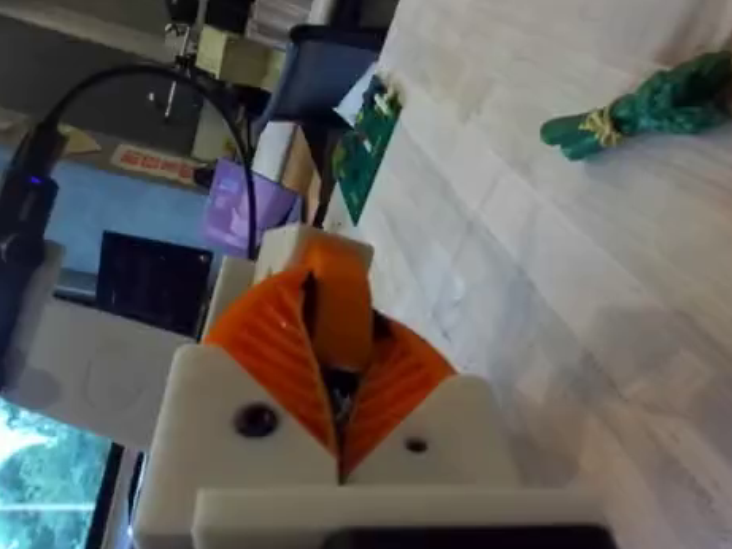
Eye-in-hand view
**Which is the more faraway one, point column 520, row 383 or the vegetable at column 642, row 108? Tell me briefly.**
I'd go with point column 520, row 383.

**Find the distance between point column 392, row 49 and the camera. Give it in mm. Tell me briefly.**
That's 758 mm.

**Is point column 404, row 230 less than 1300 mm out from the lens? Reply YES or NO.**
YES

**Distance from point column 392, row 49 to the vegetable at column 642, row 108? Give it in mm. Tell me briefly.**
About 540 mm apart.

**For this photo, is point column 621, row 289 or point column 399, row 402 closer to the camera? Tell me briefly.**
Looks like point column 399, row 402.

